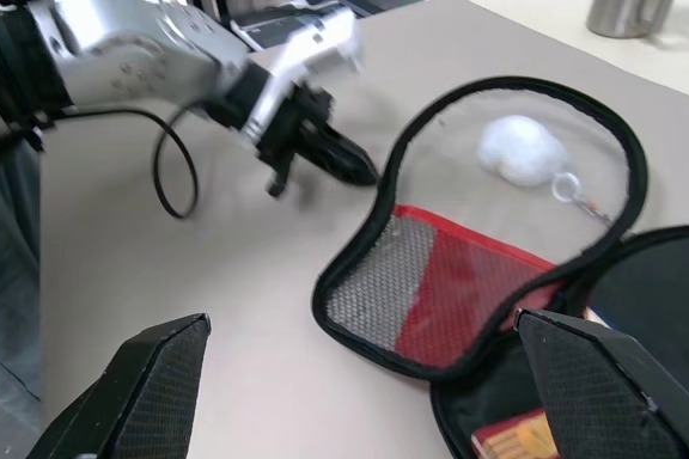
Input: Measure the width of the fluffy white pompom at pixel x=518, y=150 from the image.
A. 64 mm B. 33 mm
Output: A
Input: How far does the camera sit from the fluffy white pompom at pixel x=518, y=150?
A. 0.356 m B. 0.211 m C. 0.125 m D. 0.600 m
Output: A
